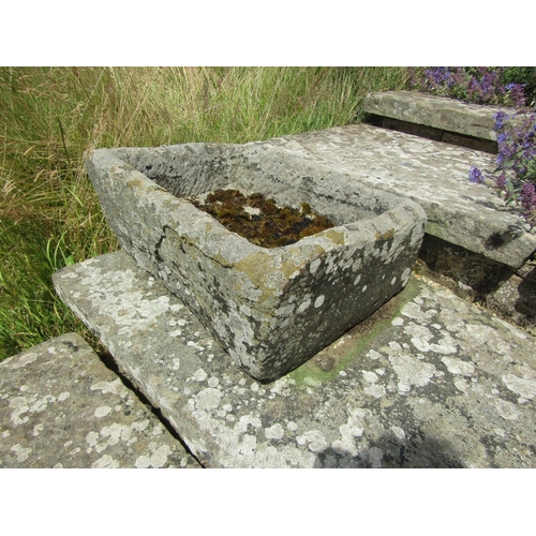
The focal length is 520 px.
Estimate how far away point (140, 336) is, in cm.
94.9
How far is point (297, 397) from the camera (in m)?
0.859
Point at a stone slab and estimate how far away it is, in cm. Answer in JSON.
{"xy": [436, 113], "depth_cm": 147.8}
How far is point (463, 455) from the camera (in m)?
0.801
